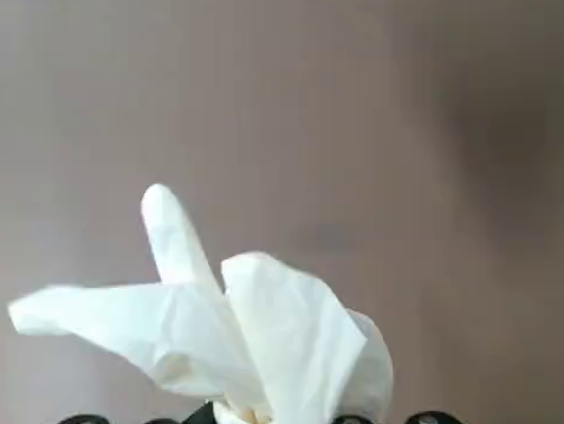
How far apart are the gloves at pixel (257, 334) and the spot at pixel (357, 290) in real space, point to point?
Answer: 19.6 centimeters
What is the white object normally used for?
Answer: It is worn on a hand to protect it and keep it clean.
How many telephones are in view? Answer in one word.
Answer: Zero
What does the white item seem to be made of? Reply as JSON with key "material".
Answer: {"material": "thin latex or similar rubber"}
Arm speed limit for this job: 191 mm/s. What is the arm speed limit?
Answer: The arm speed limit is 191 mm/s.
